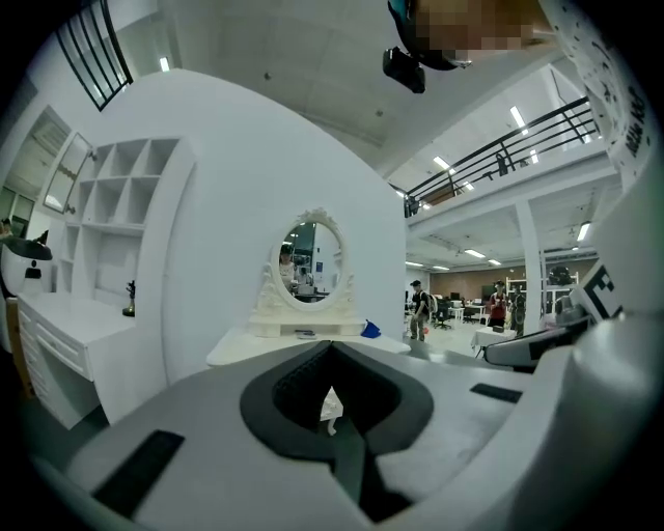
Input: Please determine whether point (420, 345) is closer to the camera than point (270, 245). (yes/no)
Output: no
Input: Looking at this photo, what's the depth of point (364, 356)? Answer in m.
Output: roughly 0.082 metres
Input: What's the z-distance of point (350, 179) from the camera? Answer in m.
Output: roughly 1.272 metres
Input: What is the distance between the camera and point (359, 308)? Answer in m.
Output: roughly 1.150 metres
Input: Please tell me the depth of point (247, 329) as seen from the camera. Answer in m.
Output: roughly 0.844 metres
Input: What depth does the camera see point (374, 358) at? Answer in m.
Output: roughly 0.079 metres
